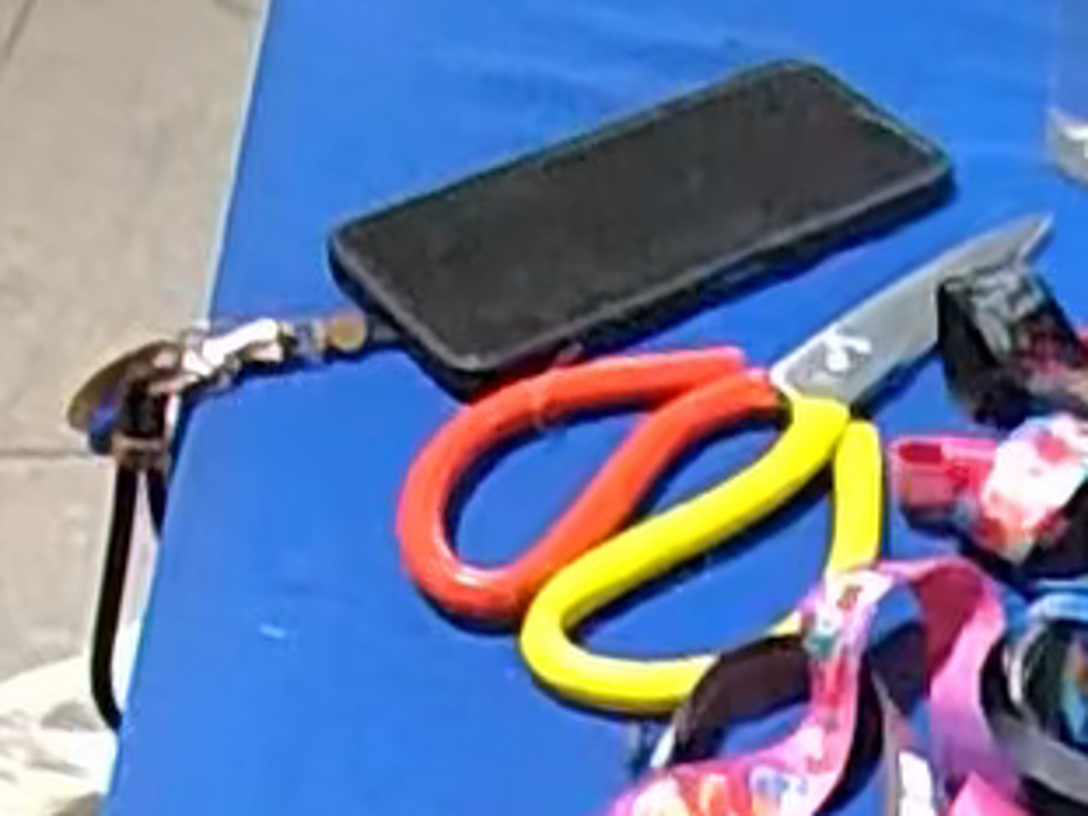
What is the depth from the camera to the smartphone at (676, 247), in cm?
63.6
